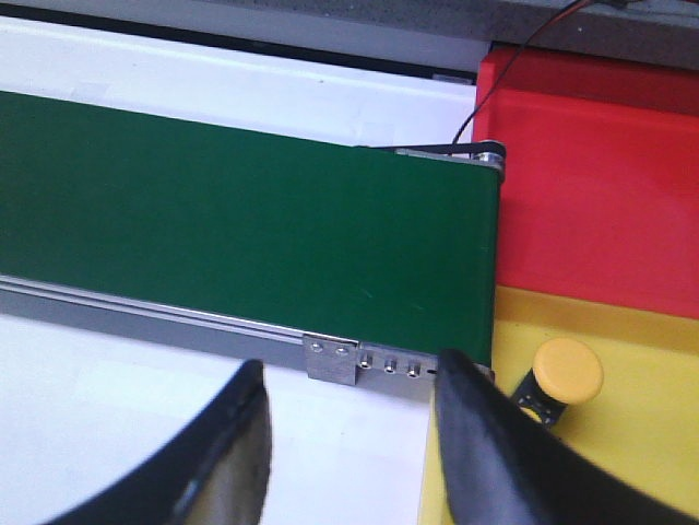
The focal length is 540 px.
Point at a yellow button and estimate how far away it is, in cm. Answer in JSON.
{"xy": [566, 369], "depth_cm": 30.1}
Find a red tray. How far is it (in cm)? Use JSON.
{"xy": [597, 133], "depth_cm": 49.9}
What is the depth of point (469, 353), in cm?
31.2
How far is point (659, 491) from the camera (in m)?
0.337
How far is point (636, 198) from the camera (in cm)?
46.0
